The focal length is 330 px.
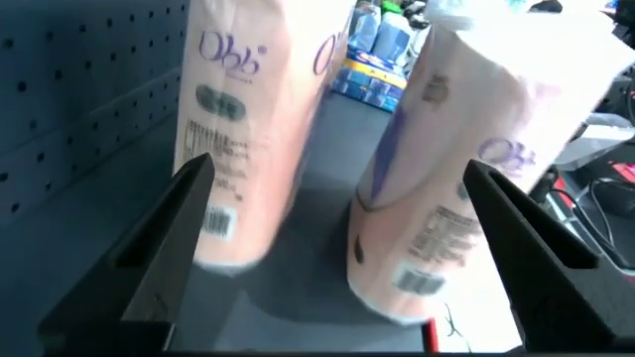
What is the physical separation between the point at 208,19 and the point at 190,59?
0.90 inches

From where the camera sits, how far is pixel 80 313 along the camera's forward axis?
0.212ft

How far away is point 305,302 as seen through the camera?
0.766ft

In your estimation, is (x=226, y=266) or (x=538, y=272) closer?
(x=538, y=272)

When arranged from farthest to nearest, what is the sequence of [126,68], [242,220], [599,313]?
[126,68] > [242,220] > [599,313]

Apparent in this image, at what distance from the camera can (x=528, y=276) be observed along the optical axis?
9.0 cm

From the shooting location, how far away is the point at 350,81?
584 millimetres

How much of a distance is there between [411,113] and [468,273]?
106 mm

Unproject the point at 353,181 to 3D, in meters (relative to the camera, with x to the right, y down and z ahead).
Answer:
(0.042, -0.002, 0.374)

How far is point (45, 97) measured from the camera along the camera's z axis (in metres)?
0.214

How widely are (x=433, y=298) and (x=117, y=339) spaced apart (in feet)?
0.658

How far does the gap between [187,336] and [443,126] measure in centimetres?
18.8

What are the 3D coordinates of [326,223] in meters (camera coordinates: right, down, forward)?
(0.010, 0.037, 0.305)

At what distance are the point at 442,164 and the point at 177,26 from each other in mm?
288

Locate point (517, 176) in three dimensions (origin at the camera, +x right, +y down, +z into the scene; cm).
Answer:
(10.2, -0.4, 16.7)

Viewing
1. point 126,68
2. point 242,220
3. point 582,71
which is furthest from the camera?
point 126,68

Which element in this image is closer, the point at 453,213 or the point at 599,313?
the point at 599,313

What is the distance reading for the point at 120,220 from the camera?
245 mm

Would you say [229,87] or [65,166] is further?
[65,166]

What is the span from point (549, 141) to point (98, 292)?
18.6cm

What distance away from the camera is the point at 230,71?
14.4 centimetres

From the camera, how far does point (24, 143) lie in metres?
0.212

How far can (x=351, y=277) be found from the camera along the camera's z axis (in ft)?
0.832
